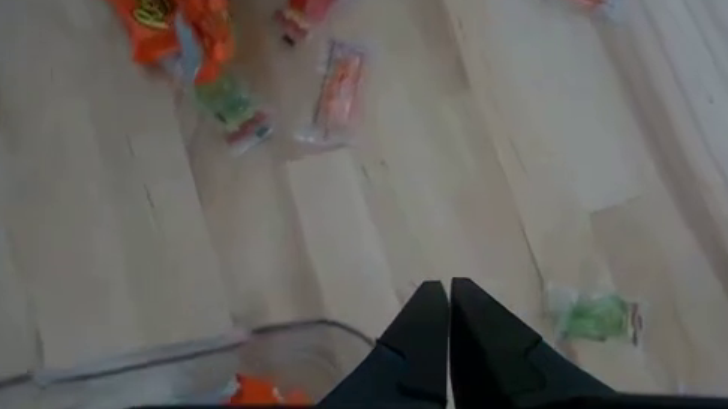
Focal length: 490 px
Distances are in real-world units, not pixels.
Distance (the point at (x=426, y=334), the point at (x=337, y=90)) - 25.4 cm.
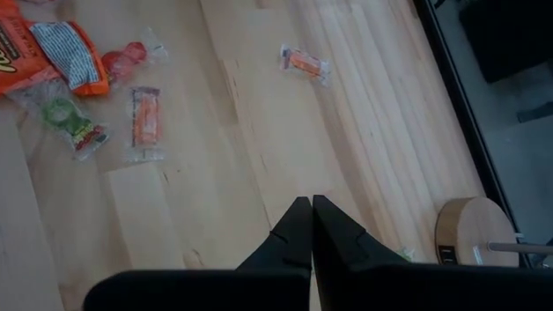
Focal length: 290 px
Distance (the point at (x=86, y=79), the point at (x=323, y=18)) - 30.6 cm.
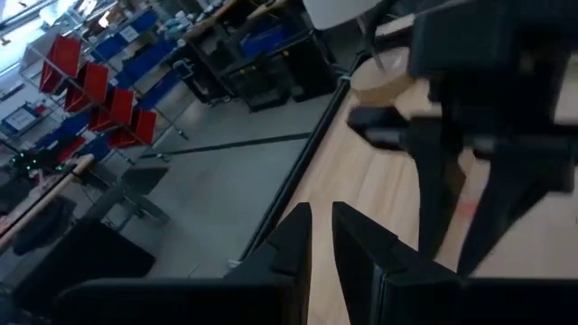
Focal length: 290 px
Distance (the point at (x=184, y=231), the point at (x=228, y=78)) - 168.7 cm.
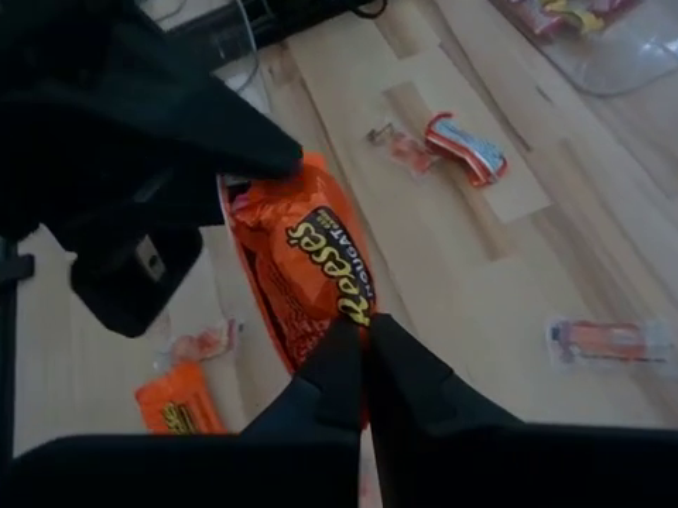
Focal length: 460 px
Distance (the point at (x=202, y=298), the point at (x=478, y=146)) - 25.8 cm.
